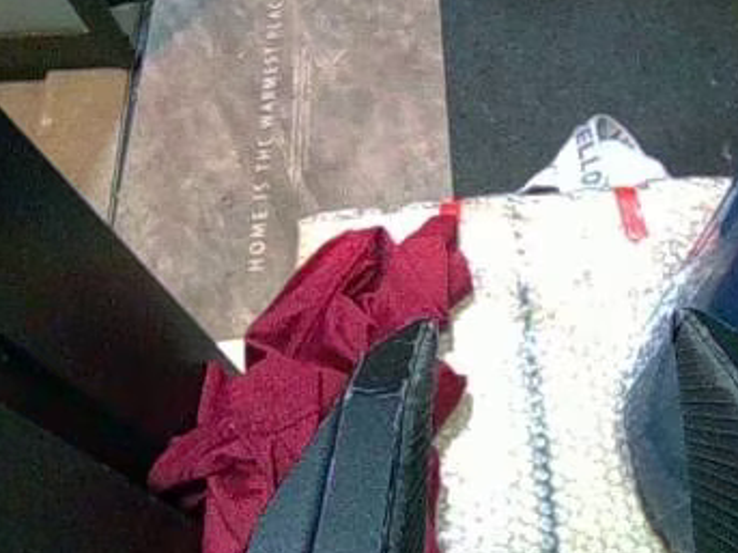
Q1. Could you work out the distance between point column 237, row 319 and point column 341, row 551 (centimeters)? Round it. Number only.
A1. 81

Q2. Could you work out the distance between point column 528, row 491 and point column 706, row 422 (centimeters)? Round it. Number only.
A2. 44

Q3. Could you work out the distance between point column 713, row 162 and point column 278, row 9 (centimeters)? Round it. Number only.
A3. 57

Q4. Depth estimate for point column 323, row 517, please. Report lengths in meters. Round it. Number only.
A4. 0.08

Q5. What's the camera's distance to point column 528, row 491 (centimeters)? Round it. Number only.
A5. 52

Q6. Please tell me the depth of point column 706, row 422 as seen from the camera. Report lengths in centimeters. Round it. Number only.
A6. 10

